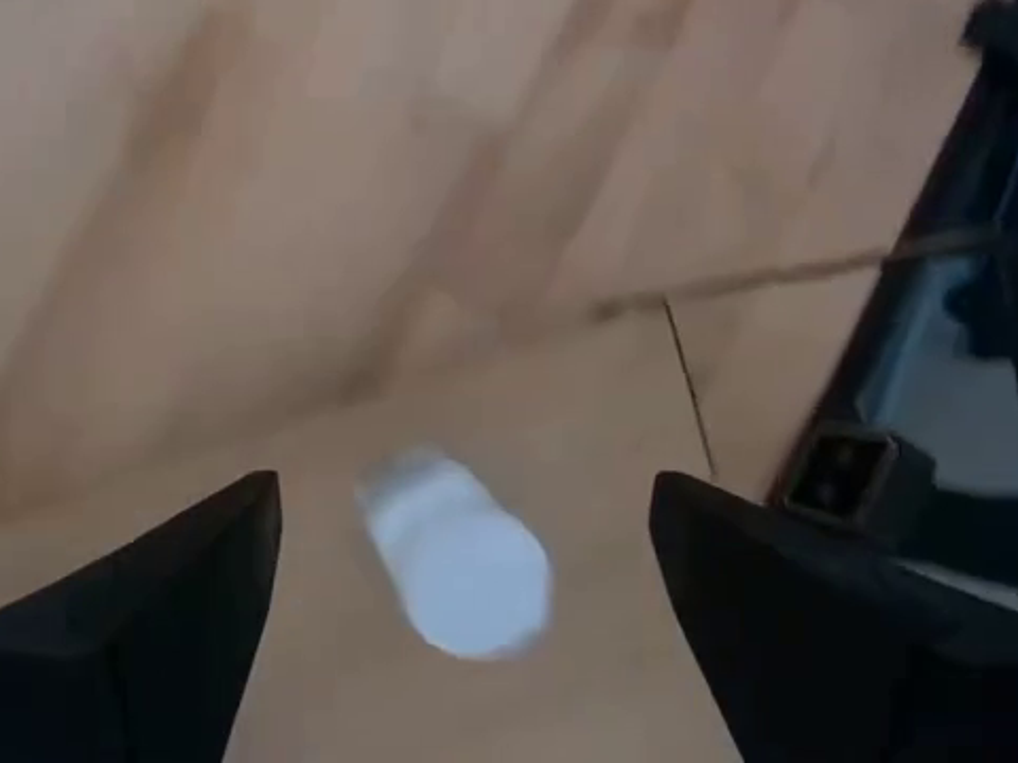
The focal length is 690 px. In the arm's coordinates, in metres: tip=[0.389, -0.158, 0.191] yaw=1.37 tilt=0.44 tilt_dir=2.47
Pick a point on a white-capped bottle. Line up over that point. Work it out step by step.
White-capped bottle: pixel (459, 560)
Where the gripper would land: (354, 454)
Error right in the picture ≈ 0.016 m
Error up in the picture ≈ -0.022 m
Picture right, in the arm's axes = (cos(yaw), sin(yaw)) = (cos(1.37), sin(1.37)) = (0.199, 0.980)
Picture up, in the arm's axes = (-sin(yaw), cos(yaw)) = (-0.980, 0.199)
Move = error right * picture right + error up * picture up = 0.016 * (0.199, 0.980) + (-0.022) * (-0.980, 0.199) = (0.025, 0.011) m
New position = tip + move = (0.389, -0.158) + (0.025, 0.011) = (0.414, -0.147) m
Length of the move = sqrt(0.025^2 + 0.011^2) = 0.027 m
Already lined up (within 0.02 m)? 0.027 >= 0.02, so no
